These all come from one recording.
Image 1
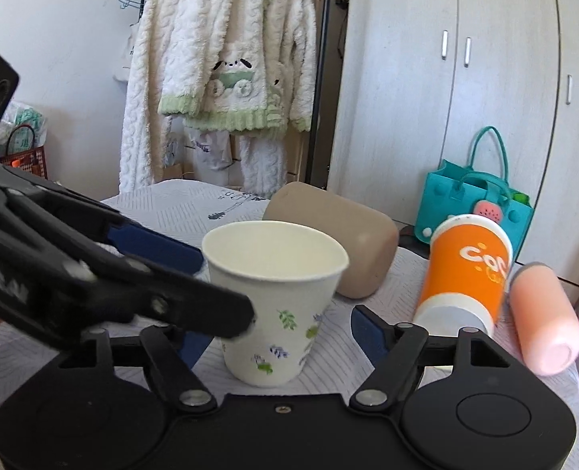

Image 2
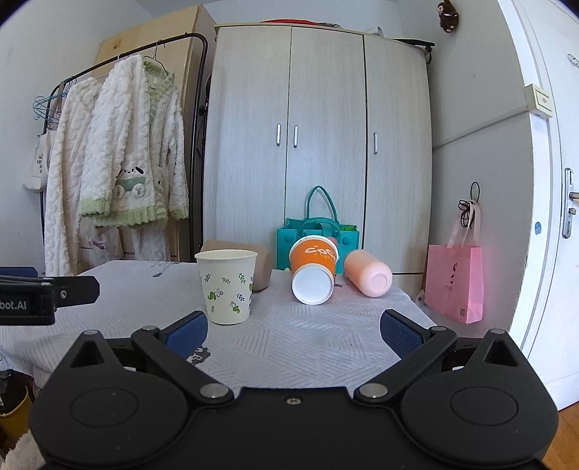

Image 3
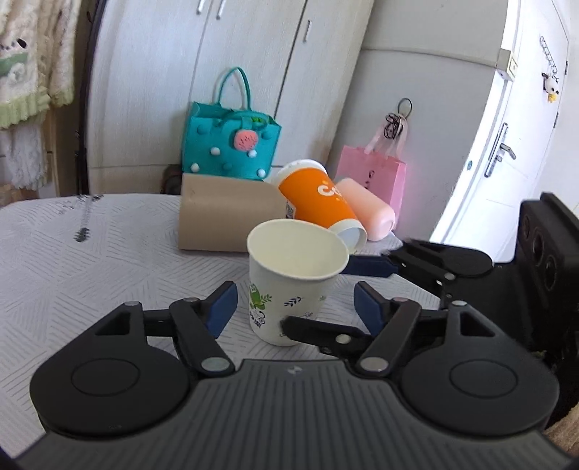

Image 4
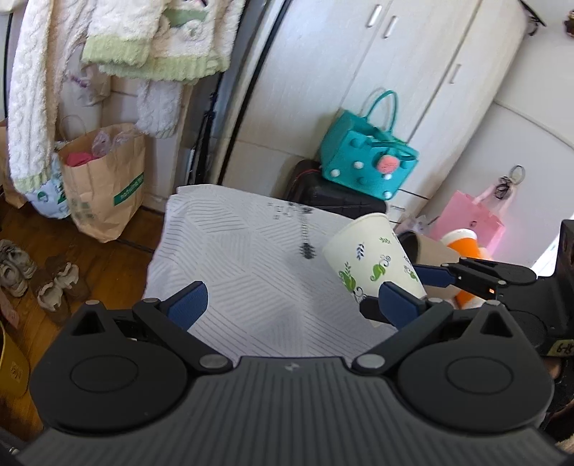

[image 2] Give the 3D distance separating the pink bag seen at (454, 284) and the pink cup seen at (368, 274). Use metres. 0.639
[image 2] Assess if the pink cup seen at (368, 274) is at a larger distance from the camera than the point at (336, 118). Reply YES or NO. NO
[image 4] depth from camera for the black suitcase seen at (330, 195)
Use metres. 0.842
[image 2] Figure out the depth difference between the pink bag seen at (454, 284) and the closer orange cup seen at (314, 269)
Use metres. 0.466
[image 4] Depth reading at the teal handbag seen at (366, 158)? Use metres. 0.792
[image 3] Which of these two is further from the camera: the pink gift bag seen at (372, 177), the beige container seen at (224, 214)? pink gift bag
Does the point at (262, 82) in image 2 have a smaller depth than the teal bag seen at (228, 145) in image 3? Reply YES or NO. NO
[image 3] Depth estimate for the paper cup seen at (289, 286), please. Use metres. 0.155
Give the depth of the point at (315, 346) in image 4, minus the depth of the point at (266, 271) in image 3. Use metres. 0.066
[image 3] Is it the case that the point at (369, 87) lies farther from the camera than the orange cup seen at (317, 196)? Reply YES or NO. YES
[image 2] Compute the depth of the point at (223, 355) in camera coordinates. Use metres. 0.237
